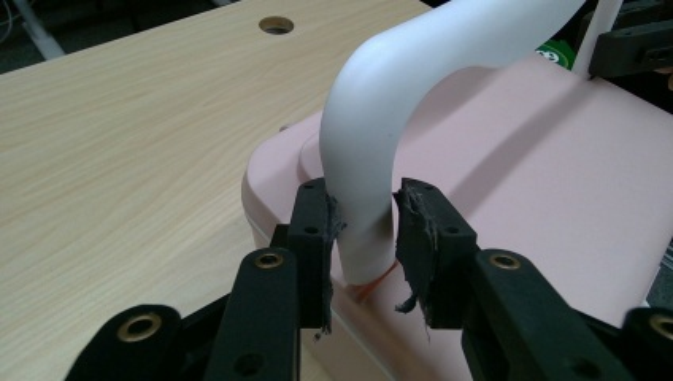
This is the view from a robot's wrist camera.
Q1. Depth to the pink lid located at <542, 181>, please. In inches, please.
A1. The image puts the pink lid located at <542, 181> at a depth of 7.1 inches.

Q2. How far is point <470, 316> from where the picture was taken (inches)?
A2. The z-distance from the camera to point <470, 316> is 2.9 inches.

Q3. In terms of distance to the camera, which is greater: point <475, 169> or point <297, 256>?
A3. Measured from the camera, the farther of point <475, 169> and point <297, 256> is point <475, 169>.

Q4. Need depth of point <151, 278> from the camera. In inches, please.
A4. From the lens, point <151, 278> is about 10.3 inches away.

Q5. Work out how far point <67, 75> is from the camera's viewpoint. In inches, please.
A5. Along the camera's viewing axis, point <67, 75> is 14.9 inches out.

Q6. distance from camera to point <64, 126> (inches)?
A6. From the viewpoint of this photo, point <64, 126> is 13.2 inches away.

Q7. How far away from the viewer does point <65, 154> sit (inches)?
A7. In camera coordinates, point <65, 154> has a depth of 12.5 inches.

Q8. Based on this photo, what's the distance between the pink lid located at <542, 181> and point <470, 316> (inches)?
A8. The straight-line distance between the pink lid located at <542, 181> and point <470, 316> is 5.4 inches.

